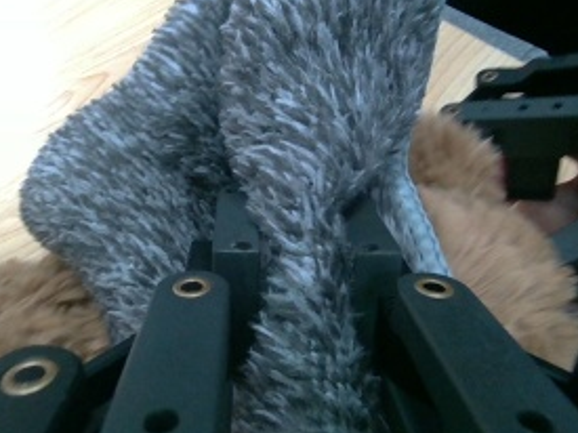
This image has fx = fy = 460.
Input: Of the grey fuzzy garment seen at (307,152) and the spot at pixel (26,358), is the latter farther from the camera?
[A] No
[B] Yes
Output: A
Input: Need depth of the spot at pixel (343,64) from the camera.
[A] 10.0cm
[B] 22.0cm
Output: A
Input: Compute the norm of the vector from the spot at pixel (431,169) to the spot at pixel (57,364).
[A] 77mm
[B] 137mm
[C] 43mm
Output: B
